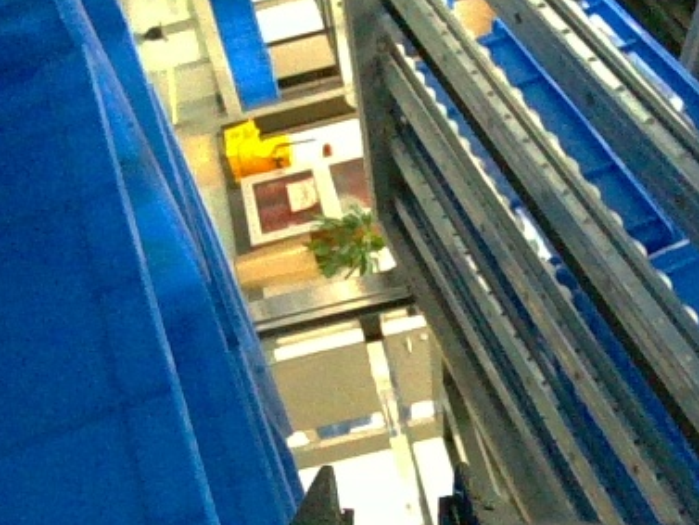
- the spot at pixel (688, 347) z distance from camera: 58.6 cm
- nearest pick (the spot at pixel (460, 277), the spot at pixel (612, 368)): The spot at pixel (612, 368)
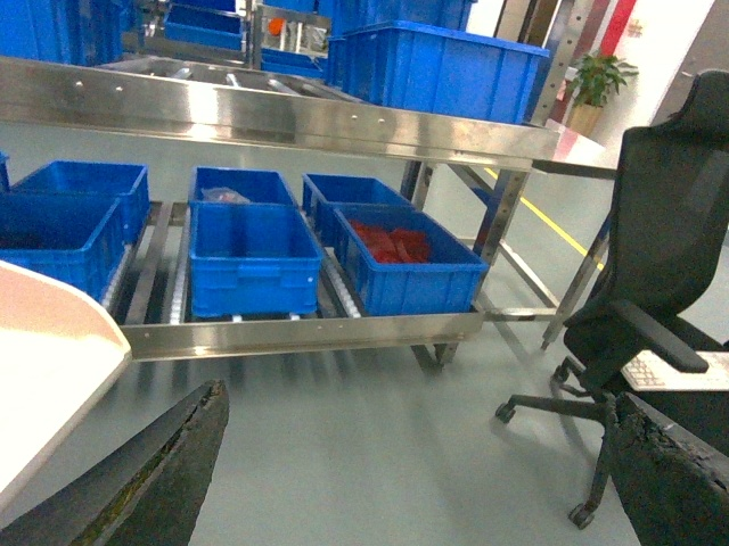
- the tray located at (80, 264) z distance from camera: 104.0 cm
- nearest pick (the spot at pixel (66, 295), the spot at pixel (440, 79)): The spot at pixel (66, 295)
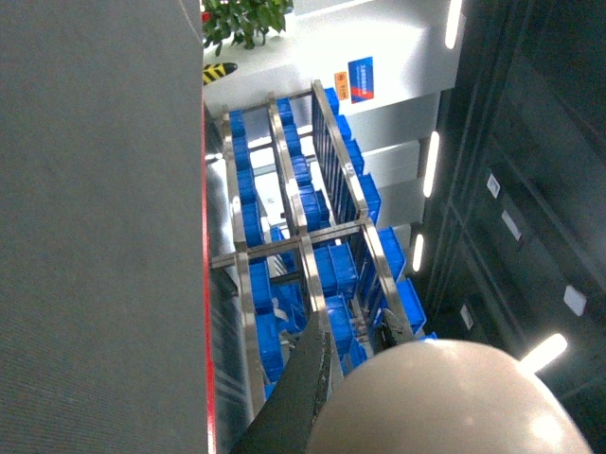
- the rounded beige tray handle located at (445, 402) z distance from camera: 7.3 cm
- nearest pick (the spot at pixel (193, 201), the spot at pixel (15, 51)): The spot at pixel (15, 51)
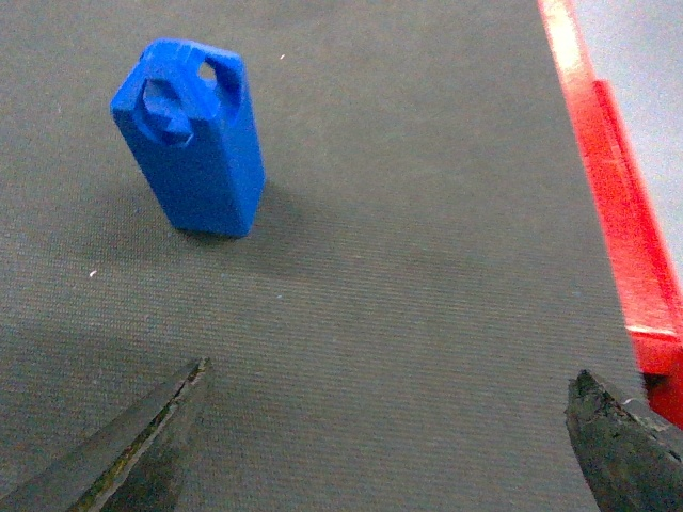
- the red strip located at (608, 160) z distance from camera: 30.1 cm
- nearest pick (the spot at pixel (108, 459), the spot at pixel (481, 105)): The spot at pixel (108, 459)
